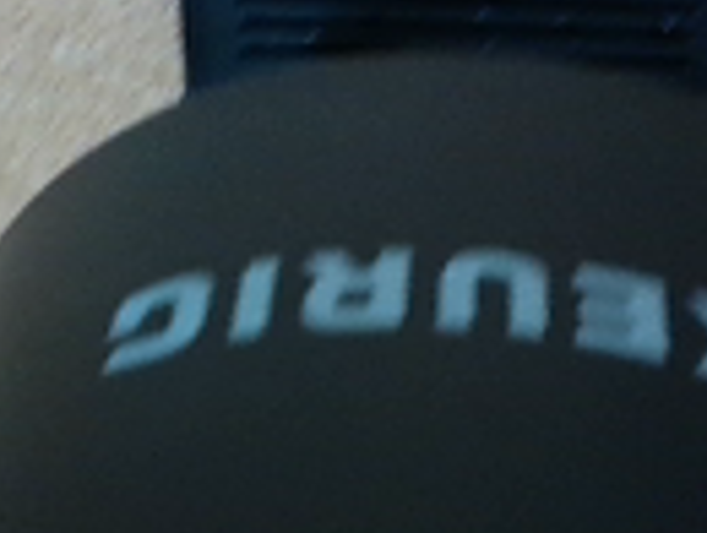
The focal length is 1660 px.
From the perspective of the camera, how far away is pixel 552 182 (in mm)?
146

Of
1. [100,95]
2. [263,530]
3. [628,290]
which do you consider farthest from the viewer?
[100,95]

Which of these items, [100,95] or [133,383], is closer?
[133,383]

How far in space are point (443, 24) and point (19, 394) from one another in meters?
0.223

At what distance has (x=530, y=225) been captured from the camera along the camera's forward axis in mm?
140

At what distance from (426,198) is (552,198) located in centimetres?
1.1

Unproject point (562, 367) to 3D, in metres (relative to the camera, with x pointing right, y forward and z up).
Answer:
(0.016, 0.127, -0.008)

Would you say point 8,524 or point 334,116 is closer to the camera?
point 8,524

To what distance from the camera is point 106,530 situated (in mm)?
118

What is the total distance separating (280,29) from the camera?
1.156 feet

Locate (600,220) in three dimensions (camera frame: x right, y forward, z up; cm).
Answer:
(2.1, 14.2, 0.4)

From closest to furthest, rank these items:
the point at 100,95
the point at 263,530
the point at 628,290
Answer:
the point at 263,530 < the point at 628,290 < the point at 100,95

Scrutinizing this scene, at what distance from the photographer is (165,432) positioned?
125mm

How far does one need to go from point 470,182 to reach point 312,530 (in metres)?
0.042

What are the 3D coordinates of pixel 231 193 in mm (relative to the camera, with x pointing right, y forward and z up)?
(-11, 148, 7)

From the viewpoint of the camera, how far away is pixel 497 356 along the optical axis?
0.127 meters

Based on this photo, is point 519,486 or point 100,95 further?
point 100,95

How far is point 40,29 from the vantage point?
391mm

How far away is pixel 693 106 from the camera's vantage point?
0.162m

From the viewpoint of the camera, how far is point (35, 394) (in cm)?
13.8

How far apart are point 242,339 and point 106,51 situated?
0.894 ft
